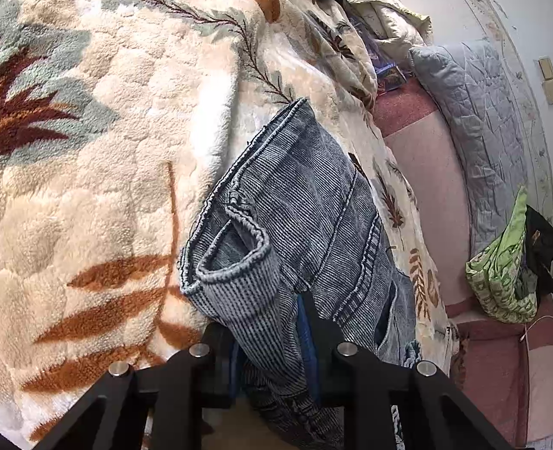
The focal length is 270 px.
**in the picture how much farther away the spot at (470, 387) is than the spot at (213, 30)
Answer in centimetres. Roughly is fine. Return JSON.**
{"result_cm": 48}

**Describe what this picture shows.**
A dark gripper is at a crumpled grey-blue denim garment lying on a cream blanket with leaf patterns, with pinkish-red upholstery and other fabric items in the background.

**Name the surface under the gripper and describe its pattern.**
It is a soft, plush cream blanket with brown and dark red leaves.

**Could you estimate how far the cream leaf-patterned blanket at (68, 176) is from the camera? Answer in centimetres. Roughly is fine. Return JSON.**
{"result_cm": 8}

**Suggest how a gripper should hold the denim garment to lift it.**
Pinch a raised fold firmly.

